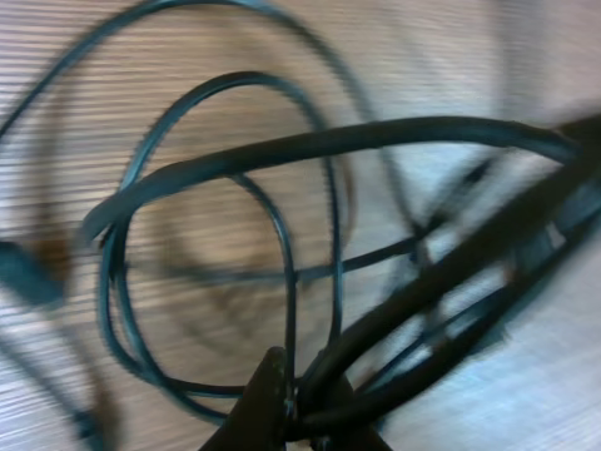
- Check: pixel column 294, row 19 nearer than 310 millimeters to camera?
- yes
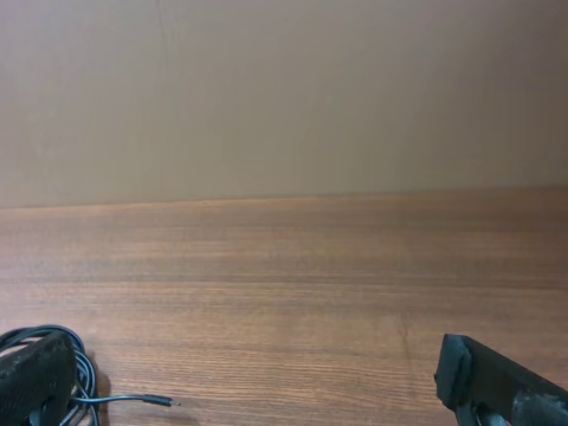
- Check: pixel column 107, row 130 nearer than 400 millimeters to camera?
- no
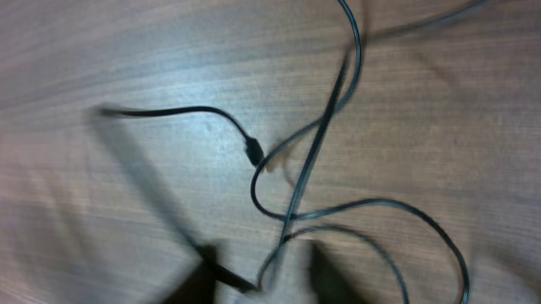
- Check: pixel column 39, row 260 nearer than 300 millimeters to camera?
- no
